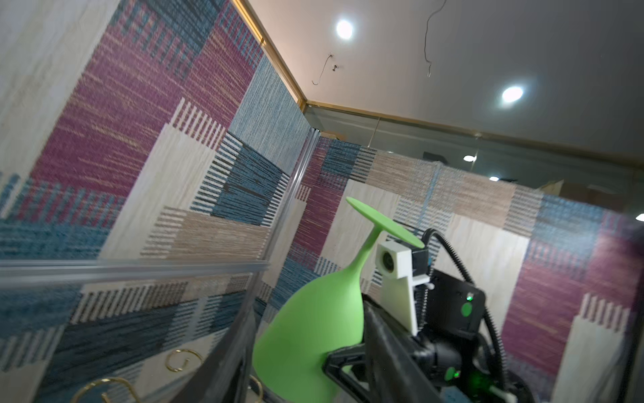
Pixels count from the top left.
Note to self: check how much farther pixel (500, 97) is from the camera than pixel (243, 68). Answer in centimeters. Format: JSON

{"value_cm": 128.0}

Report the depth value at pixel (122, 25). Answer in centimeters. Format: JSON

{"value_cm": 35.0}

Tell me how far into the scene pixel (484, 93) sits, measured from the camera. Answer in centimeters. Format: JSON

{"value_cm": 186.6}

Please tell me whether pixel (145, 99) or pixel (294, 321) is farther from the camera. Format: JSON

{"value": "pixel (145, 99)"}

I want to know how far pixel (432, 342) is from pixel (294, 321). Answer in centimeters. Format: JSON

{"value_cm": 17.8}

